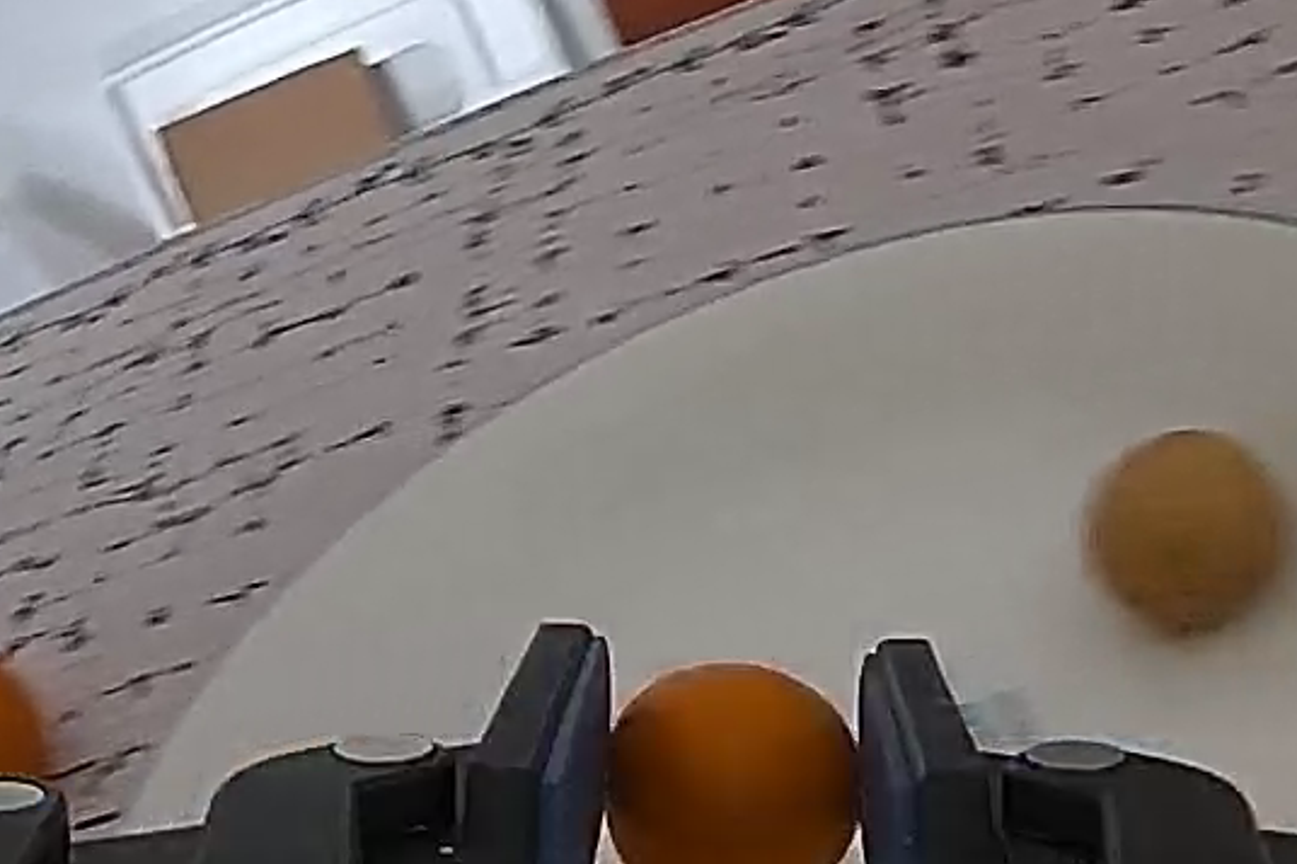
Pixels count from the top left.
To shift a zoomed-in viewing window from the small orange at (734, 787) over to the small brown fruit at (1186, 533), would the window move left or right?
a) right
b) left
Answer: a
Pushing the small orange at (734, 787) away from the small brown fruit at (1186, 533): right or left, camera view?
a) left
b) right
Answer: a
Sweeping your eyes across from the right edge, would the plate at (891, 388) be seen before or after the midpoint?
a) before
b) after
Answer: a
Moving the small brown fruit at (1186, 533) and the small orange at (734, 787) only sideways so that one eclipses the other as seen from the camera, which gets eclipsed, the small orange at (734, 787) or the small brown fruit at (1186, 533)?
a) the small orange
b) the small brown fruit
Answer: b
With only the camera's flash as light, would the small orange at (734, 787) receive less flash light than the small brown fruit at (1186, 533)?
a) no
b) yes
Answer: a
